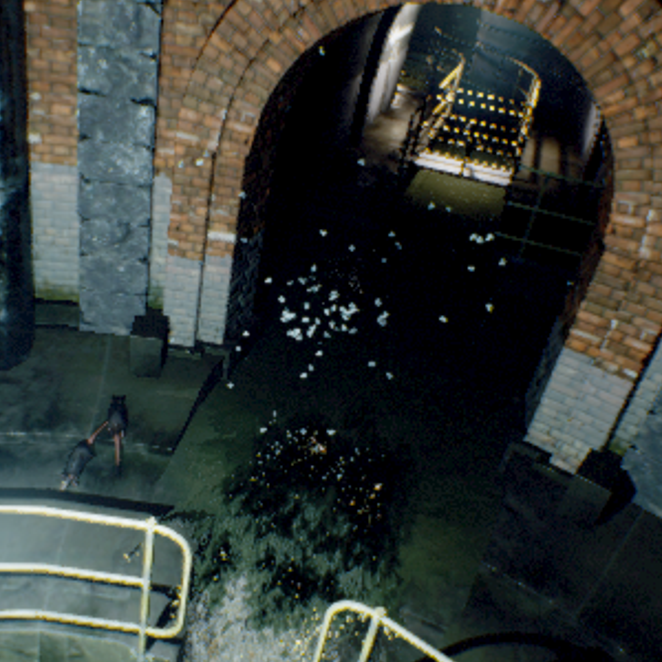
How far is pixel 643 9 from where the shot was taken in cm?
527

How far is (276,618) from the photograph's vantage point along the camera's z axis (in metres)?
5.58

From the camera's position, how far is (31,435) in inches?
244

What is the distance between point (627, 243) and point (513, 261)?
14.5 ft

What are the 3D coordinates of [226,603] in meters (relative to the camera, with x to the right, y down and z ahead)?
(-0.87, 2.21, 5.60)

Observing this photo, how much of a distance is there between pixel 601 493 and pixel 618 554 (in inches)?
21.8

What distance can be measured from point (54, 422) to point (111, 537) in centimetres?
144

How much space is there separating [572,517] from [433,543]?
124cm

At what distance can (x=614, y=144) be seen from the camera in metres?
5.82

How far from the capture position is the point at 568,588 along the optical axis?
5.90m

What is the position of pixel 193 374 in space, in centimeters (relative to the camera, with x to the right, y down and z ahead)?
(-145, 45, 717)

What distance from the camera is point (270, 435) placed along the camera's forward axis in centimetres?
734

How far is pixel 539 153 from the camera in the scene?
1617 cm

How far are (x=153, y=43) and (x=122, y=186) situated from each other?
4.26 ft

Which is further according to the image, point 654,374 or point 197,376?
point 197,376

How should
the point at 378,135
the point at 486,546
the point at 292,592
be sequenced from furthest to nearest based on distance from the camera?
1. the point at 378,135
2. the point at 486,546
3. the point at 292,592

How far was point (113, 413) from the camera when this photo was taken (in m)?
6.30

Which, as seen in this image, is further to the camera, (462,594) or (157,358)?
(157,358)

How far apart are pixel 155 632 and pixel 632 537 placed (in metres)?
4.12

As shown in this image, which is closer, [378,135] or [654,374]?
[654,374]

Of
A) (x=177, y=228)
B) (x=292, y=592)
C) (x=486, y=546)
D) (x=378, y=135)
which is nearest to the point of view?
(x=292, y=592)

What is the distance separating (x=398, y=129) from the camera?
15978 mm

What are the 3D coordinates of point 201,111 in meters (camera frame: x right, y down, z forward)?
(-1.18, -1.94, 6.23)
